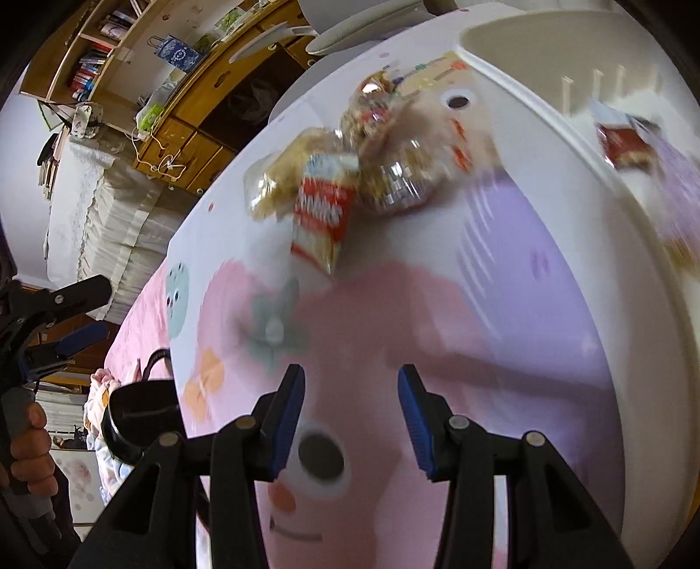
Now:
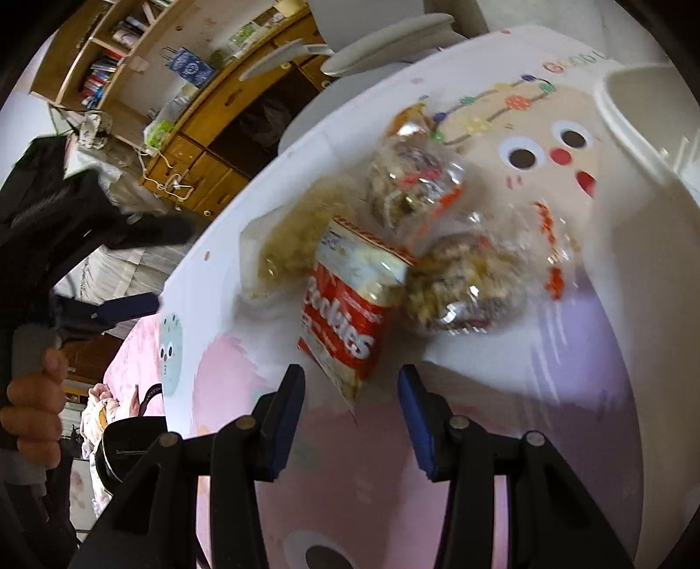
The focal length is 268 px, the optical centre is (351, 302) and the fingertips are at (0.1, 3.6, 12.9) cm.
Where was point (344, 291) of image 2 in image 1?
[322, 185]
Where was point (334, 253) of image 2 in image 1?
[316, 167]
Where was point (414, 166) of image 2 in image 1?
[369, 108]
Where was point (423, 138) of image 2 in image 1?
[380, 93]
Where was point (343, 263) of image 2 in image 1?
[321, 168]
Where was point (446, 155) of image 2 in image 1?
[392, 100]
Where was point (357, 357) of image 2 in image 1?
[332, 227]
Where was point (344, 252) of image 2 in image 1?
[322, 163]
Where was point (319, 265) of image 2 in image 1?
[305, 178]
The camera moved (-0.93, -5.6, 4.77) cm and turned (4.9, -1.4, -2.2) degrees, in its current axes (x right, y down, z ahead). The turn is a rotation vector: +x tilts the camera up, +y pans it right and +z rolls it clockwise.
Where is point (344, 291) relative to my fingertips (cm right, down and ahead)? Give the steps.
In image 1: (322, 185)
Lens distortion: too large to triangulate
Estimated depth ≈ 11.1 cm
Right of the camera = (x − centre x) × depth ÷ focal length = (344 − 351) × 11.1 ÷ 268 = -0.3 cm
Down from the camera = (y − centre y) × depth ÷ focal length = (291 − 302) × 11.1 ÷ 268 = -0.5 cm
From the fingertips = (right, down, depth) − fingertips = (-0.3, -0.5, 11.1) − (0.1, 3.6, 12.9) = (-0.4, -4.1, -1.8) cm
Between the fingers? no
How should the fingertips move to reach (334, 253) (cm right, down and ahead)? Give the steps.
In image 1: (316, 167)
Lens distortion: too large to triangulate
Estimated depth ≈ 11.7 cm
Right of the camera = (x − centre x) × depth ÷ focal length = (334 − 351) × 11.7 ÷ 268 = -0.7 cm
Down from the camera = (y − centre y) × depth ÷ focal length = (253 − 302) × 11.7 ÷ 268 = -2.1 cm
From the fingertips = (right, down, depth) − fingertips = (-0.7, -2.1, 11.7) − (0.1, 3.6, 12.9) = (-0.8, -5.7, -1.2) cm
Between the fingers? no
